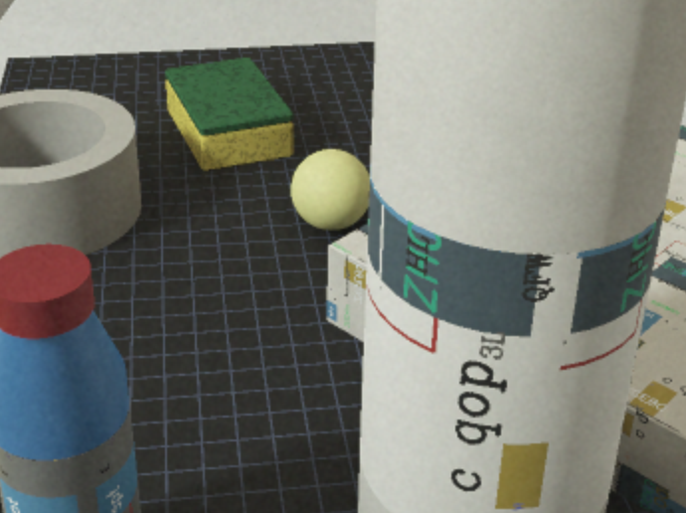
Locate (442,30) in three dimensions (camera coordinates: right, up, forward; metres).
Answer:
(0.025, 0.056, 0.272)

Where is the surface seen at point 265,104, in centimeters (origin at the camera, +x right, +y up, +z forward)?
(-4.6, 9.0, 64.9)

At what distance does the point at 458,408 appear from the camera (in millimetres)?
331

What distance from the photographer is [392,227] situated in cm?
31.7

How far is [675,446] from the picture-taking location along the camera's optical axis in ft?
1.33

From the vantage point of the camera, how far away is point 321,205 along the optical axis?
565mm

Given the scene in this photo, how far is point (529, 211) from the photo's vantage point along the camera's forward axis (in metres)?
0.29

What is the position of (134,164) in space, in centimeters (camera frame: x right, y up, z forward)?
(-11.1, 4.9, 58.0)

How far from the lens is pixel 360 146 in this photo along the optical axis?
67.0 cm

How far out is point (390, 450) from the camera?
36.0 cm

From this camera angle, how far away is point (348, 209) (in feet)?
1.86

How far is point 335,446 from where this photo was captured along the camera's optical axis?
45.6 centimetres
